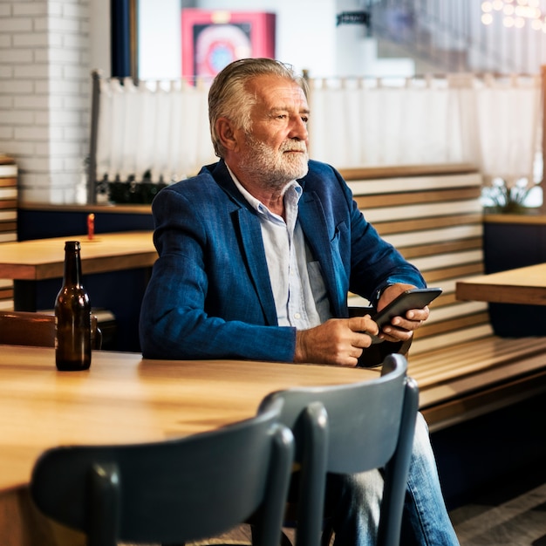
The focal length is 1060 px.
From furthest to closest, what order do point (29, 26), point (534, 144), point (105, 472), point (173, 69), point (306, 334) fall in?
1. point (173, 69)
2. point (29, 26)
3. point (534, 144)
4. point (306, 334)
5. point (105, 472)

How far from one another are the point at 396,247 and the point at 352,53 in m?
5.14

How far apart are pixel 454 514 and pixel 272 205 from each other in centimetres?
158

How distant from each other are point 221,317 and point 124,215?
3.39 meters

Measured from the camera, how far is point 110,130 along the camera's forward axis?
6.26 meters

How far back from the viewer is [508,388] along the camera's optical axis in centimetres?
400

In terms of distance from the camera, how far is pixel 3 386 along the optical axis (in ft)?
6.23

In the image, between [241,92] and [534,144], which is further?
[534,144]

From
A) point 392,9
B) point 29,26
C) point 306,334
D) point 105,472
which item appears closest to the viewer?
point 105,472

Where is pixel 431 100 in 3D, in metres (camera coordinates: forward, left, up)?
(5.45, -0.82, 0.89)

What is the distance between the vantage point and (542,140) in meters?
5.11

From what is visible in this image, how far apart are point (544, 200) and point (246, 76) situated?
9.11ft

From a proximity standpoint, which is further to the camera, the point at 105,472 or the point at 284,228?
the point at 284,228

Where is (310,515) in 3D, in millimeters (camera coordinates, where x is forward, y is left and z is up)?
(1465, -51, -336)

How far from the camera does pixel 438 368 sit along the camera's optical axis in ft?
13.3

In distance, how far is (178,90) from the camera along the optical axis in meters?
6.11

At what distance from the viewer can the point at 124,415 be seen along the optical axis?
1.69m

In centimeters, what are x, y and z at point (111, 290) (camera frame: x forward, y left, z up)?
(561, 86, -9)

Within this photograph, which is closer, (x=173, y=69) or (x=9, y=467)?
(x=9, y=467)

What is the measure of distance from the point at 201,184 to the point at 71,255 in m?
0.60

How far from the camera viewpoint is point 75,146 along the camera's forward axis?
21.0ft

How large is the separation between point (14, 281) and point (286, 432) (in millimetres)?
3042

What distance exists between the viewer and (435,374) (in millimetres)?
3902
